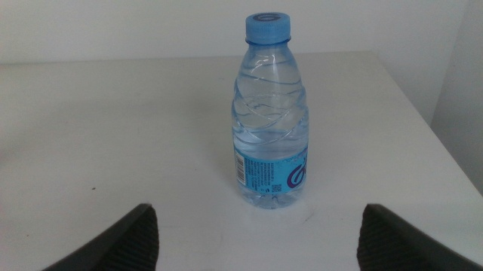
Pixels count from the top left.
the bottle distance from viewpoint: 9.9 inches
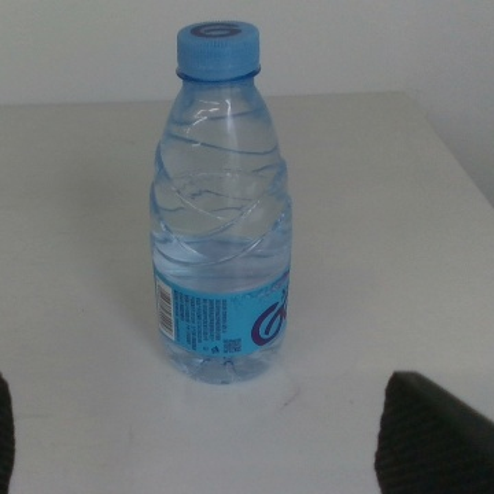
the bottle distance from viewpoint: 9.9 inches
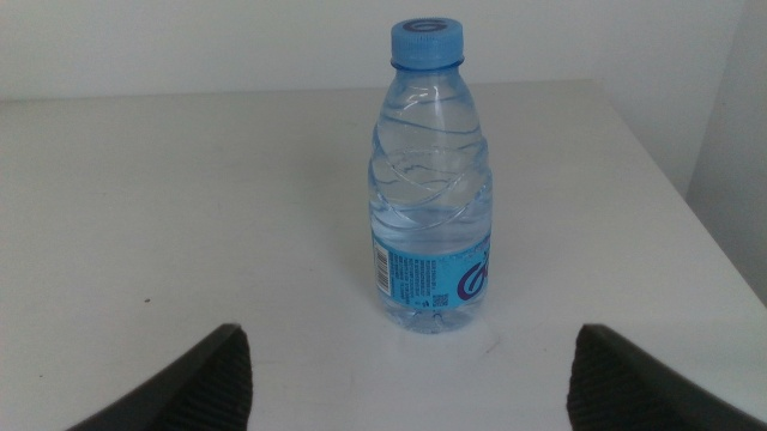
the blue cap distance from viewpoint: 8.8 inches
